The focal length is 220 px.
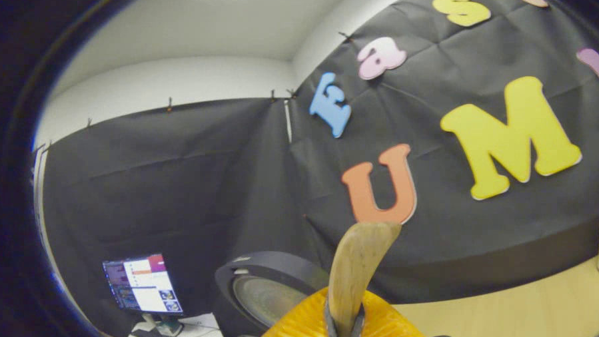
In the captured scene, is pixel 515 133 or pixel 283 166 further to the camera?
pixel 283 166

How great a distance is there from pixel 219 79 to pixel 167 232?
171.5 cm

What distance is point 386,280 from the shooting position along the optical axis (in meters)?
0.709

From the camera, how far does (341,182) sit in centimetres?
98.1

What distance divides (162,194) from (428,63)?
1456mm

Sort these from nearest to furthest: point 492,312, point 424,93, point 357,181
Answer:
point 492,312, point 424,93, point 357,181

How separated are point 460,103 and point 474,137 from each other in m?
0.133

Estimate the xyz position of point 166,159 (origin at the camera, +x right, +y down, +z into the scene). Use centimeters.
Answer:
(-80.6, -10.2, 114.4)

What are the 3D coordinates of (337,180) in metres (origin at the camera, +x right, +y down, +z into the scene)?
(0.176, 0.062, 1.005)

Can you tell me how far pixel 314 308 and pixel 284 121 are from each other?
1377mm

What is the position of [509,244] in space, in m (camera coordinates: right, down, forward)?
(0.567, 0.210, 0.353)

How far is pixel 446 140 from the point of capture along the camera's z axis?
568 mm

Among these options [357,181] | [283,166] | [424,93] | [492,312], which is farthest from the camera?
[283,166]

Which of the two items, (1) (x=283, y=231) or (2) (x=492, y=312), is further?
(1) (x=283, y=231)

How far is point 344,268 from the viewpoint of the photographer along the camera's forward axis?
8.9 centimetres

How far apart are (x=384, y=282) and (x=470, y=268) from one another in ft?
1.231

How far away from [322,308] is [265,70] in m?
2.593

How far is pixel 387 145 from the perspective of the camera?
769 millimetres

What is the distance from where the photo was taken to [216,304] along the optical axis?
893 millimetres

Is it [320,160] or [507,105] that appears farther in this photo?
[320,160]

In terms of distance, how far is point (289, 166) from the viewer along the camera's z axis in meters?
1.248

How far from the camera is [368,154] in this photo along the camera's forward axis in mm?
852

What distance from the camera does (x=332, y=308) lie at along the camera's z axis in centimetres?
8.6
